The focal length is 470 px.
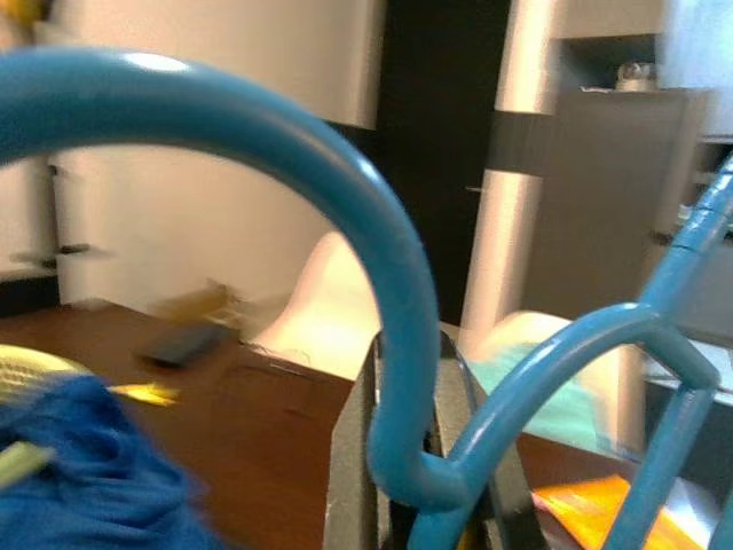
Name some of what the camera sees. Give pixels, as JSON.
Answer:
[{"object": "blue hanger", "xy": [389, 288]}]

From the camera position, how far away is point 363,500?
6.4cm

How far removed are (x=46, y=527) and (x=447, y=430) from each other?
0.34 metres

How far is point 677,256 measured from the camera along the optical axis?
100 mm

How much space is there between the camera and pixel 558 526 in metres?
0.43

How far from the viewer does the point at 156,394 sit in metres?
0.58

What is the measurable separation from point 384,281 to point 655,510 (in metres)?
0.10

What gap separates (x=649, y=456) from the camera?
116mm

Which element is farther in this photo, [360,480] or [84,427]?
[84,427]

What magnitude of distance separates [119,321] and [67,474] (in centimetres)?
51.1

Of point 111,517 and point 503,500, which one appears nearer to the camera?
point 503,500

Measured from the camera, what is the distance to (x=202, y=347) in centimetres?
72.5

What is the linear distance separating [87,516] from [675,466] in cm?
35.0

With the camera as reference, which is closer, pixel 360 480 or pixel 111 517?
pixel 360 480

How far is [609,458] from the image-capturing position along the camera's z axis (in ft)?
1.81

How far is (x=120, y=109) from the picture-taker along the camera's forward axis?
51mm

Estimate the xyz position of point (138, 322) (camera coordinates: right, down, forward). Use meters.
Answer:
(-0.397, 0.093, 0.808)

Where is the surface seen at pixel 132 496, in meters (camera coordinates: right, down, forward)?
(-0.175, 0.171, 0.348)
